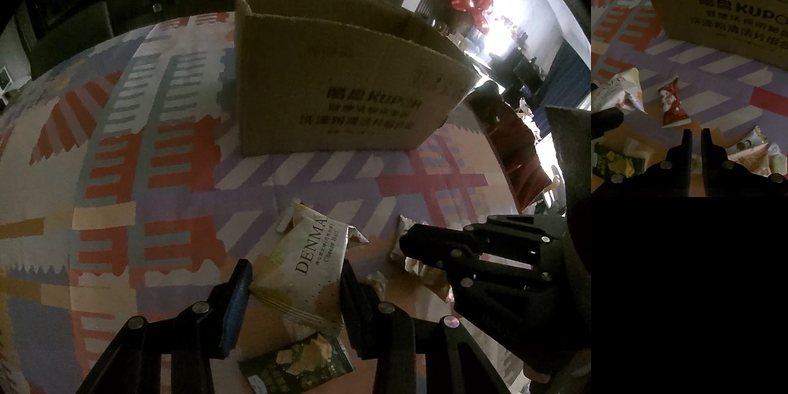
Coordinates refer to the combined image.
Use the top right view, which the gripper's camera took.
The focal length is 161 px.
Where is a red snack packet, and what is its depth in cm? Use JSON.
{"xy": [673, 104], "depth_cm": 18.5}
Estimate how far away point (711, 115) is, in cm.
19.2
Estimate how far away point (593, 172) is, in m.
0.17
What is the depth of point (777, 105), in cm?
18.3
